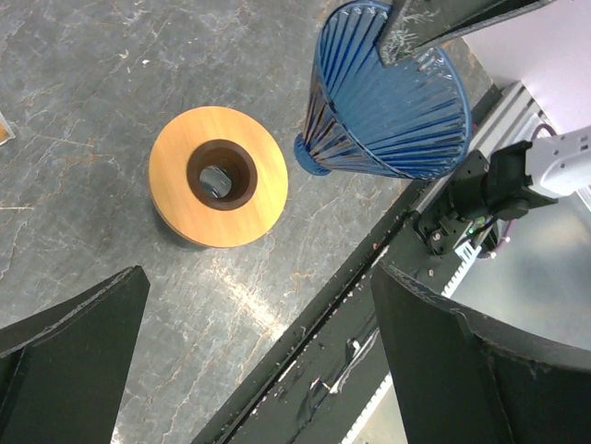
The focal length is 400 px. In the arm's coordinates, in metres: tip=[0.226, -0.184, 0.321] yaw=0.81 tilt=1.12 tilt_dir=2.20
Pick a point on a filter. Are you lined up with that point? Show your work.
Filter: pixel (388, 116)
Spot straight below the gripper: (159, 295)
Offset right in the image ≈ 0.088 m
Offset up in the image ≈ 0.093 m
Image right, in the arm's axes = (cos(yaw), sin(yaw)) = (cos(0.81), sin(0.81)) = (0.689, 0.724)
Image up, in the arm's axes = (-sin(yaw), cos(yaw)) = (-0.724, 0.689)
Move = offset right × image right + offset up × image up = 0.088 × (0.689, 0.724) + 0.093 × (-0.724, 0.689) = (-0.007, 0.128) m
New position = tip + move = (0.226, -0.184) + (-0.007, 0.128) = (0.219, -0.056) m
Length of the move = √((-0.007)² + 0.128²) = 0.128 m
Lined up (within 0.02 m)? 0.128 ≥ 0.02, so no
